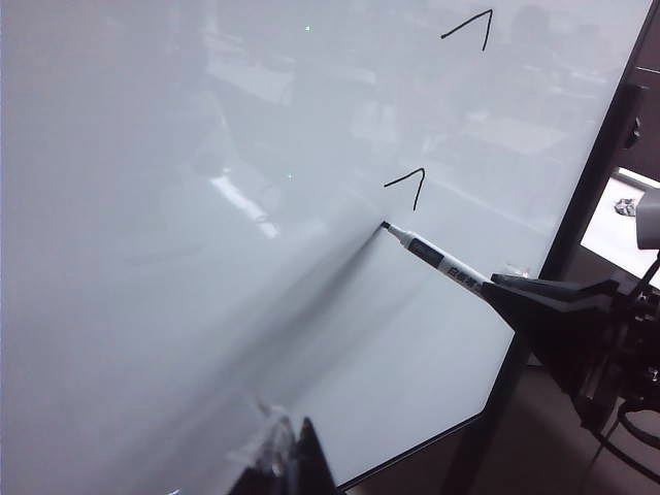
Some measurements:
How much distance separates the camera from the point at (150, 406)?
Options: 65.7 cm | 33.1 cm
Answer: 33.1 cm
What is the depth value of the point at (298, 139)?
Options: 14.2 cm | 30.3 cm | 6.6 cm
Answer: 30.3 cm
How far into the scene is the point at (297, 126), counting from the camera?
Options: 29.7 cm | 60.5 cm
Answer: 29.7 cm
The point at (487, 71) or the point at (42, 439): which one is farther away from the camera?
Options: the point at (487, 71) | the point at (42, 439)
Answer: the point at (487, 71)
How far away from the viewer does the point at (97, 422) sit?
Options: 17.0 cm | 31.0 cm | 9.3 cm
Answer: 31.0 cm
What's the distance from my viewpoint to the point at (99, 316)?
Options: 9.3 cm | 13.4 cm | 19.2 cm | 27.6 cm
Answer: 27.6 cm
